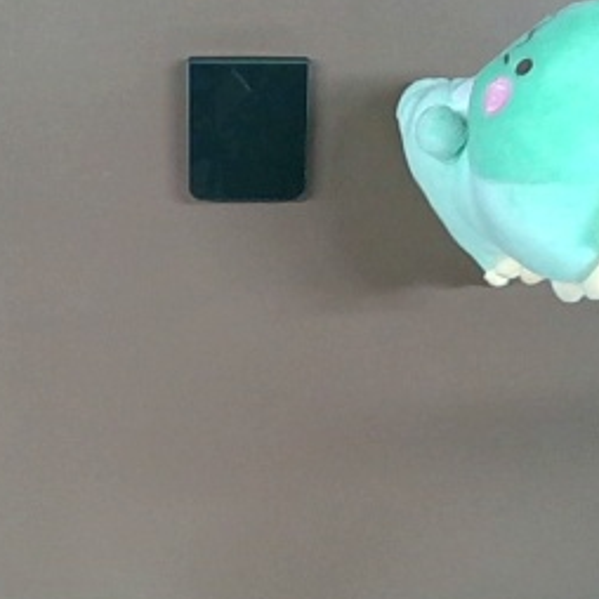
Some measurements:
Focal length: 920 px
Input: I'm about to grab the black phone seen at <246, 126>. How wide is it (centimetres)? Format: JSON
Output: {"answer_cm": 7.4}
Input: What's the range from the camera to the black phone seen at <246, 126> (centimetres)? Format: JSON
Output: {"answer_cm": 55.1}
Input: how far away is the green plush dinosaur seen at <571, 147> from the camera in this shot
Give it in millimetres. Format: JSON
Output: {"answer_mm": 389}
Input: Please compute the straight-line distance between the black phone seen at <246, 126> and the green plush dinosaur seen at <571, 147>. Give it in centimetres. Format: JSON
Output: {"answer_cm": 21.4}
